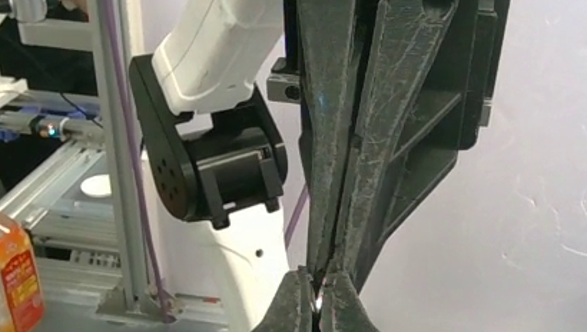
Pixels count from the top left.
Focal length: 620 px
Question: What distance separates the spot at pixel (269, 162) from the camera? Report lengths in cm.
Answer: 48.4 cm

Question: What distance separates the spot at pixel (20, 279) from the camera? Report lengths in cm.
Answer: 75.3 cm

Question: What distance separates the spot at pixel (433, 20) from the camera? Report lengths in cm.
Answer: 16.0 cm

Question: What distance separates the spot at pixel (76, 191) from the camera? Report lengths in cm.
Answer: 105.1 cm

Question: What distance separates the spot at pixel (88, 152) from the camera? Report lengths in cm.
Answer: 117.5 cm

Question: What distance separates the spot at pixel (549, 110) from the camera? Report lengths in cm.
Answer: 66.9 cm

Question: Let me know the depth of the spot at pixel (570, 279). Report lengths in cm.
Answer: 75.7 cm

